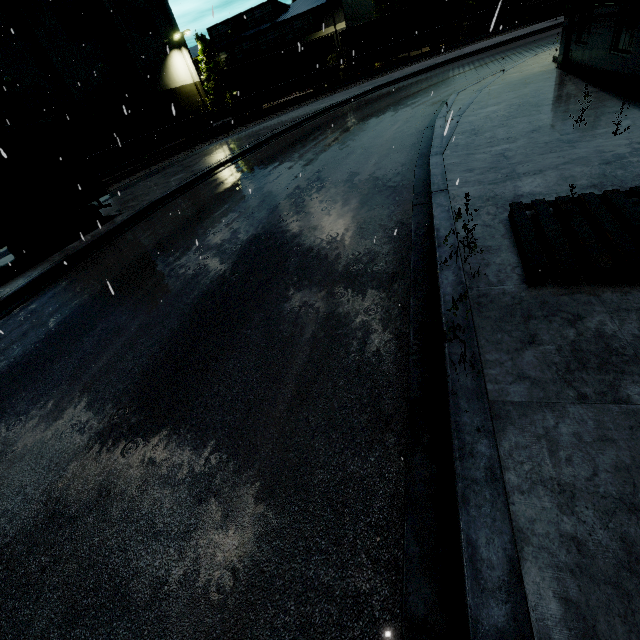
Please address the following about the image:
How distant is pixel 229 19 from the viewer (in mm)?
44375

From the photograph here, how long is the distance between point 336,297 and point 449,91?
17105 mm

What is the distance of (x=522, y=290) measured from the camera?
3.84 metres

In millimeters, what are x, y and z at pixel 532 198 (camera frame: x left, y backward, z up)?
(-3606, -5430, 2062)

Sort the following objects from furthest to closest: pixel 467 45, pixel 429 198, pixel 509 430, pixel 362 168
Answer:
pixel 467 45 → pixel 362 168 → pixel 429 198 → pixel 509 430

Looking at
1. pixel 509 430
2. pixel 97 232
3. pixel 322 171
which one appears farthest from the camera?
pixel 97 232

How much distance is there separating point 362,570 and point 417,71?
3228cm

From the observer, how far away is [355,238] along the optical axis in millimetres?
6645

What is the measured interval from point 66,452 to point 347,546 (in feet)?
12.7

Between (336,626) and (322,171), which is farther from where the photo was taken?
(322,171)

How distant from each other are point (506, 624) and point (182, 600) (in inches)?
92.7

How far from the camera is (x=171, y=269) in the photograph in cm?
804

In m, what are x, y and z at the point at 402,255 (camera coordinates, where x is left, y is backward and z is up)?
(-1.46, -5.66, 1.14)

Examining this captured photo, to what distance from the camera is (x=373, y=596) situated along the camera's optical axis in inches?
90.0

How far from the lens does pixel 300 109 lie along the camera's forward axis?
2661 centimetres

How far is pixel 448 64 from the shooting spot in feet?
83.5

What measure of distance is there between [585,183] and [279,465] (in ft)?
21.3

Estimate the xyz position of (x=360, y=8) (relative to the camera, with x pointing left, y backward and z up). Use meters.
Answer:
(-5.79, -45.75, 44.53)

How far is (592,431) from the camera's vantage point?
8.13ft

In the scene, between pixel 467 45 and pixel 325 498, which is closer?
pixel 325 498

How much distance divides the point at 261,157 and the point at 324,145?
12.2ft

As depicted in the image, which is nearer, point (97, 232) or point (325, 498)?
point (325, 498)

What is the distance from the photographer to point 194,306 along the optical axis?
6254mm
